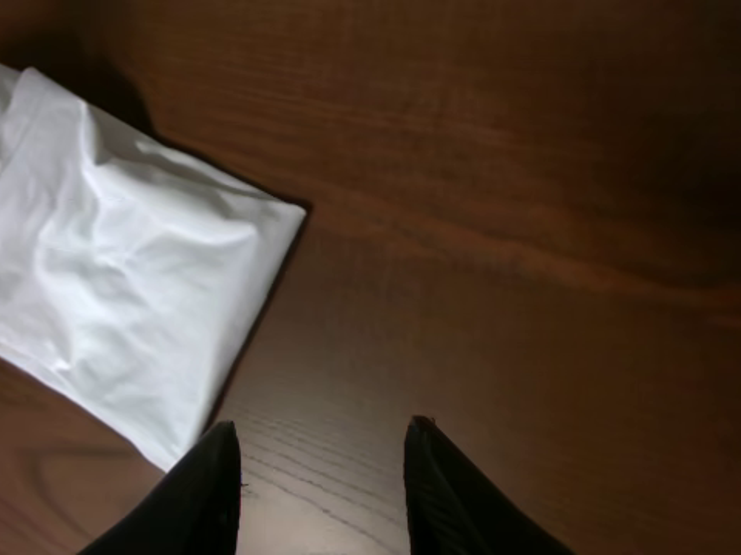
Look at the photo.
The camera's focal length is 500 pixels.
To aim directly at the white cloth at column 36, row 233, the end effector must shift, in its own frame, down.
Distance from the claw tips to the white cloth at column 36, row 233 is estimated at 357 mm.
